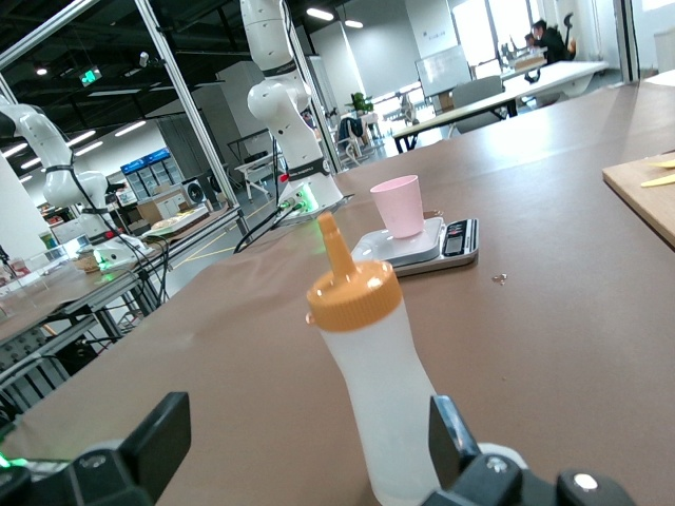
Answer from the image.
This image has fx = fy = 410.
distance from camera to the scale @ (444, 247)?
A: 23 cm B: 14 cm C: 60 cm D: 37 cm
C

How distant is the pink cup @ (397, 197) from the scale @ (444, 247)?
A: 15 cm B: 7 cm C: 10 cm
C

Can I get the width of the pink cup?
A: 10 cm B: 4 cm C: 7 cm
C

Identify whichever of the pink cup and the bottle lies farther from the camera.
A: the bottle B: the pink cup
B

